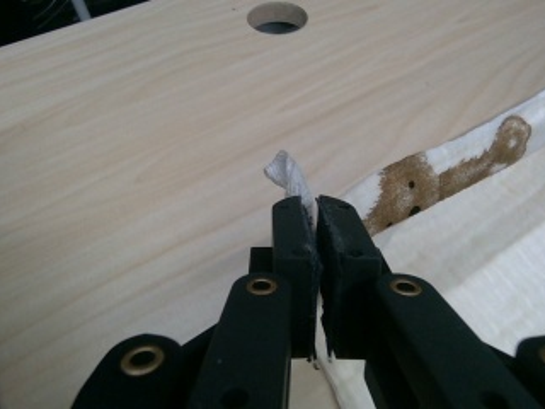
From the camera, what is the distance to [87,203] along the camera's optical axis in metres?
0.20

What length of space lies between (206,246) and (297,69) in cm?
15.0

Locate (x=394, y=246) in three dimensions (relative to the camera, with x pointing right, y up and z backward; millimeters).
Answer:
(62, -21, -186)

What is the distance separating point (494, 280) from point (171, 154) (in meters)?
0.19

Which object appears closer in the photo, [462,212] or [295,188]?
[295,188]

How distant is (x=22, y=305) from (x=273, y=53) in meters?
0.22

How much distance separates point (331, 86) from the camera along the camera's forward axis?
25.5 centimetres

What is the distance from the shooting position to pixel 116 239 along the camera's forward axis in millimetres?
191

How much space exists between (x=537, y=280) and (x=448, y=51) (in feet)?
0.60

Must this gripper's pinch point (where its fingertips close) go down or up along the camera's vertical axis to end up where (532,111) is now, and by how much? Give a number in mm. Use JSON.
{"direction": "up", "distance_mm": 43}

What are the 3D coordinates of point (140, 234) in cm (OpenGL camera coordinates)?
(-6.8, -1.5, -19.2)

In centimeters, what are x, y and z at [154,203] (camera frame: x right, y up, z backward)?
(-6.4, 0.0, -20.2)

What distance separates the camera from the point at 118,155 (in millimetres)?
221

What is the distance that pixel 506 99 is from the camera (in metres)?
0.25

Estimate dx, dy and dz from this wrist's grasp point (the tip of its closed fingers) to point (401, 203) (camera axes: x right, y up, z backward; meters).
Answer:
(0.031, 0.008, -0.008)

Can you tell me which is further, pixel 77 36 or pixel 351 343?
pixel 77 36

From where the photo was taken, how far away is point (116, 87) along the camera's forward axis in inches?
10.04

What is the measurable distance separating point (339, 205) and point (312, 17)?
10.01 inches

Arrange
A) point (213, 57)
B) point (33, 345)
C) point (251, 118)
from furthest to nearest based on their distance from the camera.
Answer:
1. point (213, 57)
2. point (251, 118)
3. point (33, 345)

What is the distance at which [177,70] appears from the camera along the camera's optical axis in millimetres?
265

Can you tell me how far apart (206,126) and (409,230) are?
0.14 meters

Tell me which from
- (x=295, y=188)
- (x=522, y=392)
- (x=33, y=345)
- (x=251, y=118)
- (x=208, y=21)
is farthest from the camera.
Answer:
(x=208, y=21)

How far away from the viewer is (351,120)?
0.24m

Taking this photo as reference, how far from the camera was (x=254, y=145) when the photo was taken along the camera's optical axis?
0.738ft

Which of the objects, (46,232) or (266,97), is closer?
(46,232)

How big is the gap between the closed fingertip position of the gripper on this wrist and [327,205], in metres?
0.02

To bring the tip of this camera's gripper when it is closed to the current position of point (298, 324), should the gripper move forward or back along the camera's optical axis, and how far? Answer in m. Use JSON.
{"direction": "back", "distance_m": 0.035}
